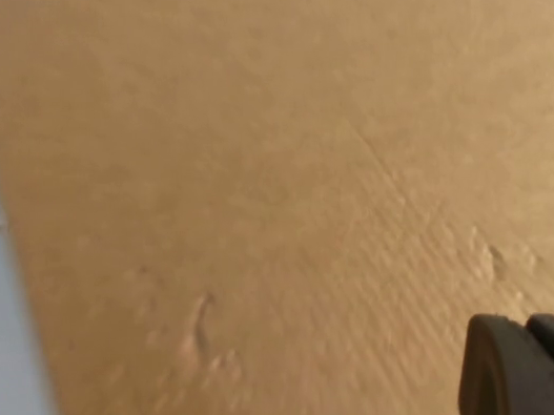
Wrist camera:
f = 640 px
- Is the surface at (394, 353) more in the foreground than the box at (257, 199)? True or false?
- True.
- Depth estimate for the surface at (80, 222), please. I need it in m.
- Its depth is about 0.184m.
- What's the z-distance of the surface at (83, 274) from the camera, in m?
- Depth: 0.174m.
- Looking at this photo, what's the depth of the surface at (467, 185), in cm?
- Around 20.5cm.
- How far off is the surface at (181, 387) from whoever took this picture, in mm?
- Roughly 158mm from the viewpoint.
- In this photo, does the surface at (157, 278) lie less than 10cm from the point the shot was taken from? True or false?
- False.
